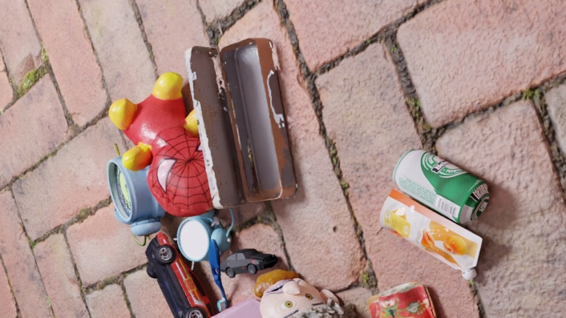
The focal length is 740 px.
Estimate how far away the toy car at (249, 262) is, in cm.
105.2
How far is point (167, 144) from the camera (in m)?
1.009
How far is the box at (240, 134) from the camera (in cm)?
98.0
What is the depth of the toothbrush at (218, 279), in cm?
109.5
